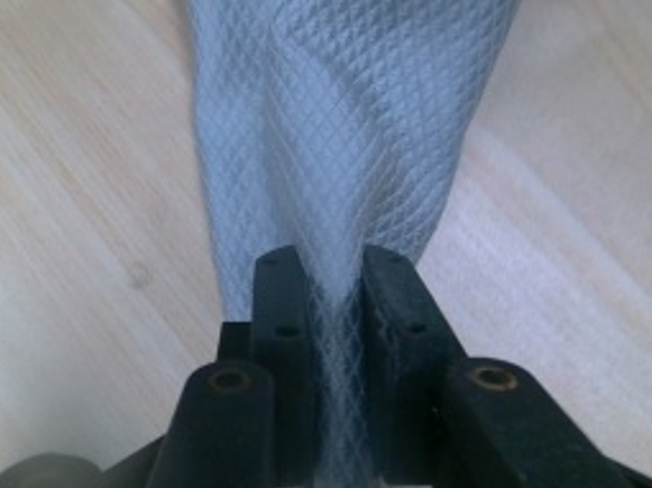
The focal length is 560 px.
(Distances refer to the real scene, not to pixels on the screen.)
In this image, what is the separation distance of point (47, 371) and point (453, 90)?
10.4cm

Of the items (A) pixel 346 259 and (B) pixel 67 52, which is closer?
(A) pixel 346 259

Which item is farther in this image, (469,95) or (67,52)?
(67,52)

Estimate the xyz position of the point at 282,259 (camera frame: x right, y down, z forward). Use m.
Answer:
(-0.008, 0.003, 0.095)

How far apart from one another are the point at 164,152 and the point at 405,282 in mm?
68

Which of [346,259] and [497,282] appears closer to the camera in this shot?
[346,259]

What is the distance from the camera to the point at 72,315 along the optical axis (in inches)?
4.78

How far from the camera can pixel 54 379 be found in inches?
4.70

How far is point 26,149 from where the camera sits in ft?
0.416

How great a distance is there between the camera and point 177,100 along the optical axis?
0.128 meters

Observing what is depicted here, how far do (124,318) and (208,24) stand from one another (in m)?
0.065

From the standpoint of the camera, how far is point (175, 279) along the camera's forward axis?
12.3 cm

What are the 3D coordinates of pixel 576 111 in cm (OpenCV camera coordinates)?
(5.5, -2.9, 12.8)

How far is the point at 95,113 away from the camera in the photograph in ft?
0.420

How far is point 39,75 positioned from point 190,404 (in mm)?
105

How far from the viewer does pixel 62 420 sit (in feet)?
0.388

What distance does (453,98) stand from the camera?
0.104 metres

